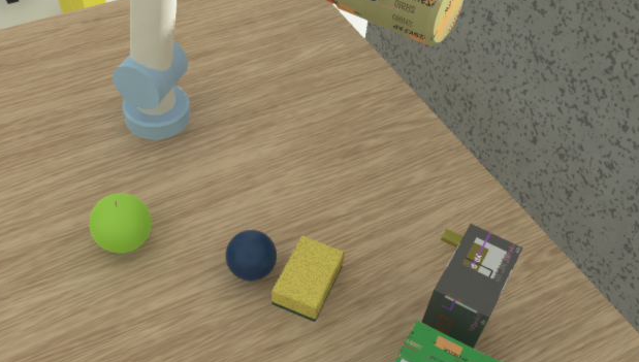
### How far are the ball at x=251, y=255 and the sponge at x=308, y=278 from each other? No need to be exact.
~8 centimetres

### Relative to the camera, is the sponge at x=308, y=278 farther off than pixel x=485, y=252? Yes or no?
Yes

### Give the depth of the ball at x=251, y=255 relative to the camera. No need to be exact.
~86 centimetres

### please estimate depth for pixel x=72, y=84
No need to be exact.
~113 centimetres

